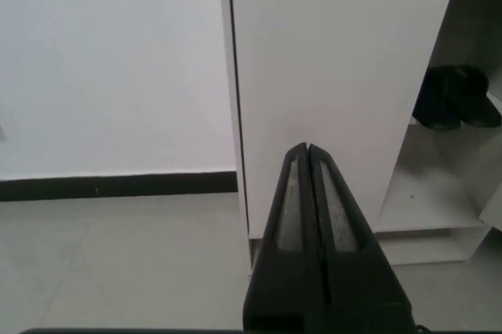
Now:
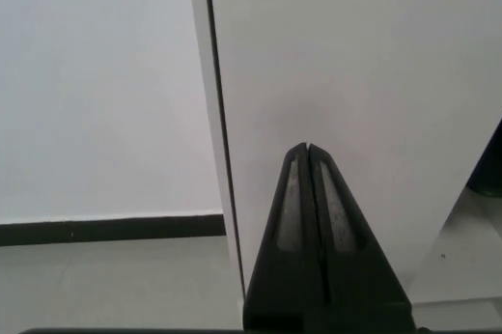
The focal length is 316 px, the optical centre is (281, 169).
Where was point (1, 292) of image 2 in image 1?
[38, 235]
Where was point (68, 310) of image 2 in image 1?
[96, 249]
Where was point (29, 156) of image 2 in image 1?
[65, 116]
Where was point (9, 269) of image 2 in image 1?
[43, 218]
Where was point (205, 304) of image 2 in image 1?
[213, 243]
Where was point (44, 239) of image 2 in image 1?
[72, 194]
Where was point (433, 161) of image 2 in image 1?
[386, 89]
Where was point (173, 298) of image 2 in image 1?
[185, 239]
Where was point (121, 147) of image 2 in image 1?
[142, 107]
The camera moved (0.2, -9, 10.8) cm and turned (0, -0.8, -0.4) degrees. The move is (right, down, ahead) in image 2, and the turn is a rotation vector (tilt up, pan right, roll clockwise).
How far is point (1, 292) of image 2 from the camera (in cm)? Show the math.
Same point in image 1: (38, 235)
Lens distortion: small
Without the rotation = (38, 235) rotated by (0, 0.8, 0.4) degrees = (44, 233)
Disparity in y = 233 - 292 = -59 px
Pixels from centre = 233 - 169 = 64 px
Depth = (focal length * move down - pixels from centre * move ahead) / disparity = (316 * (-9) - 64 * 10.8) / (-59) = (-2844 - 691.2) / (-59) = -3535.2 / (-59) = 59.9 cm
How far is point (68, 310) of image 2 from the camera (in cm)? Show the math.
Same point in image 1: (96, 249)
Lens distortion: small
Without the rotation = (96, 249) rotated by (0, 0.8, 0.4) degrees = (101, 247)
Disparity in y = 247 - 310 = -63 px
Pixels from centre = 247 - 169 = 78 px
Depth = (focal length * move down - pixels from centre * move ahead) / disparity = (316 * (-9) - 78 * 10.8) / (-63) = (-2844 - 842.4) / (-63) = -3686.4 / (-63) = 58.5 cm
